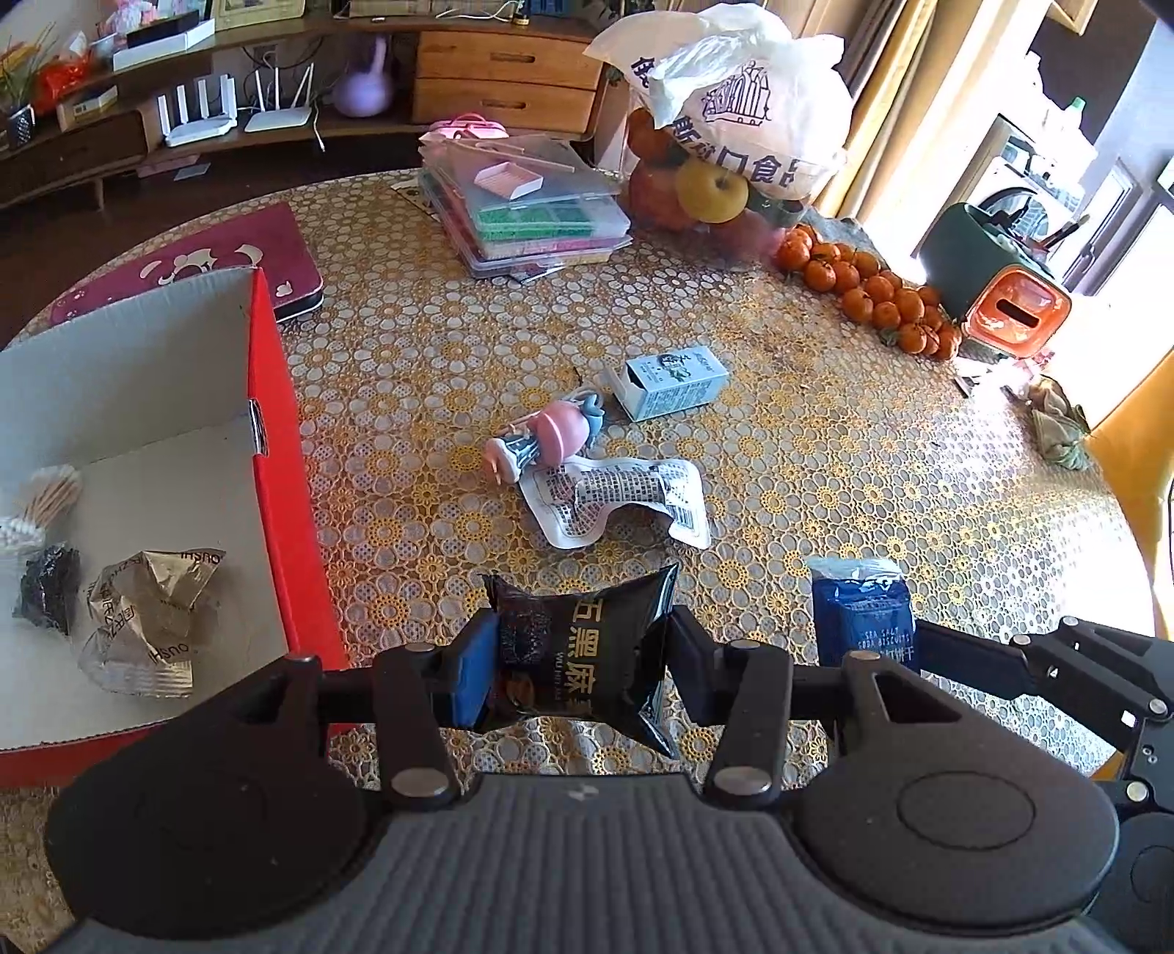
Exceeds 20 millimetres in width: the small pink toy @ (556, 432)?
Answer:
yes
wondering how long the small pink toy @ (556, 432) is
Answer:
Roughly 73 millimetres.
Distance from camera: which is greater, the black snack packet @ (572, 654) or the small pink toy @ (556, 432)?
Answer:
The small pink toy.
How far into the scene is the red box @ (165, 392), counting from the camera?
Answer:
The depth is 245 millimetres.
